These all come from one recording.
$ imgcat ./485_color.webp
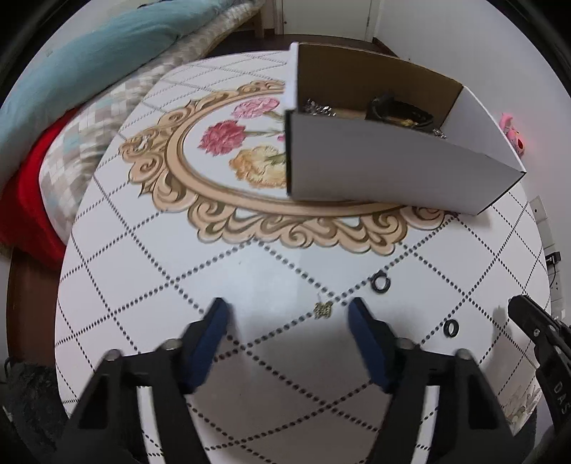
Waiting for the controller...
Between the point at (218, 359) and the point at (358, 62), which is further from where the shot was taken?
Of the two, the point at (358, 62) and the point at (218, 359), the farther is the point at (358, 62).
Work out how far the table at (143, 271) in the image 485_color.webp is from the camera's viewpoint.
From the lens, the table at (143, 271) in the image 485_color.webp is about 129 millimetres away.
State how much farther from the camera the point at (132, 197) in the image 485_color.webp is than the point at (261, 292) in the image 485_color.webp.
Taking the point at (261, 292) in the image 485_color.webp as the reference, the point at (132, 197) in the image 485_color.webp is farther away by 27 millimetres.
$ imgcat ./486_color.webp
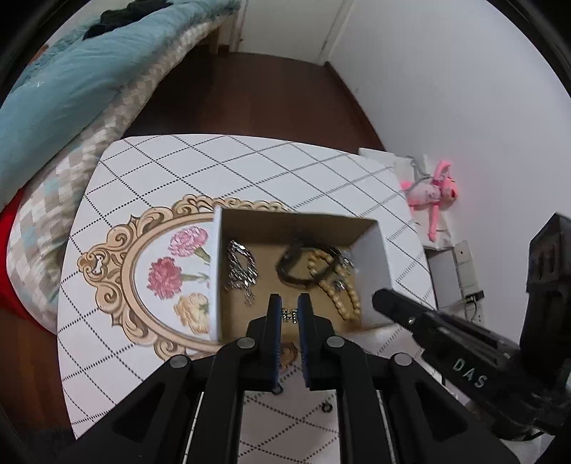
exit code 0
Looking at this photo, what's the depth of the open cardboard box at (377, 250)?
From the lens, the open cardboard box at (377, 250) is about 231 millimetres away.
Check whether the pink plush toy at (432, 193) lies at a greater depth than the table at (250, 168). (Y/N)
Y
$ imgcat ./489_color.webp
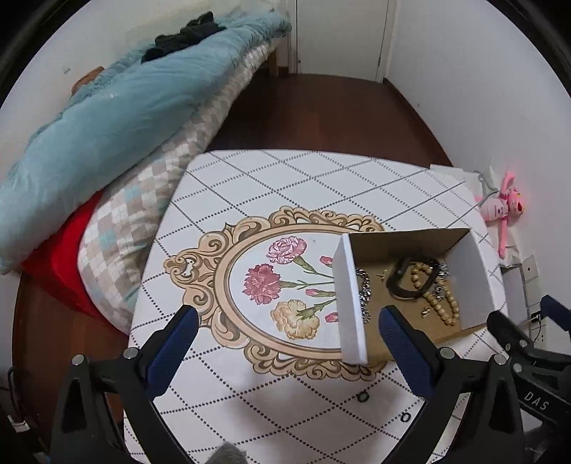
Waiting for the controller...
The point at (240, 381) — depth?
Along the camera's viewing axis, the point at (240, 381) is 193 millimetres out.
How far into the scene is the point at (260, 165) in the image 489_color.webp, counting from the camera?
The camera sees the point at (260, 165) in the image 489_color.webp at a depth of 338 millimetres.
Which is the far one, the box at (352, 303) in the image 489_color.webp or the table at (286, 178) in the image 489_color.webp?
Given the box at (352, 303) in the image 489_color.webp and the table at (286, 178) in the image 489_color.webp, the farther one from the lens is the table.
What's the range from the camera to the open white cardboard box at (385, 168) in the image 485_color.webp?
In camera coordinates, the open white cardboard box at (385, 168) in the image 485_color.webp has a depth of 110 millimetres.
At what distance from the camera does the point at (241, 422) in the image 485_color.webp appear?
Seen from the camera, the point at (241, 422) in the image 485_color.webp lies at a depth of 96 millimetres.
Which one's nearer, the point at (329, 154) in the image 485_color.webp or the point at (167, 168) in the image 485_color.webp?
Of the two, the point at (329, 154) in the image 485_color.webp and the point at (167, 168) in the image 485_color.webp, the one nearest the camera is the point at (329, 154) in the image 485_color.webp.
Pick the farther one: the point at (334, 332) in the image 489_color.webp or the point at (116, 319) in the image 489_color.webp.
For the point at (334, 332) in the image 489_color.webp versus the point at (116, 319) in the image 489_color.webp, the deeper object is the point at (116, 319) in the image 489_color.webp.
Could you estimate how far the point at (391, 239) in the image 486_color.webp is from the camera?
From where the picture was taken, the point at (391, 239) in the image 486_color.webp is about 319 millimetres away.
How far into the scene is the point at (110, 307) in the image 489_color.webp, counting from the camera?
The point at (110, 307) in the image 489_color.webp is at a depth of 241 millimetres.
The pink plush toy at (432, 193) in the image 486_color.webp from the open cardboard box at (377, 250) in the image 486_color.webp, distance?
The direct distance between the pink plush toy at (432, 193) in the image 486_color.webp and the open cardboard box at (377, 250) in the image 486_color.webp works out to 649 millimetres.
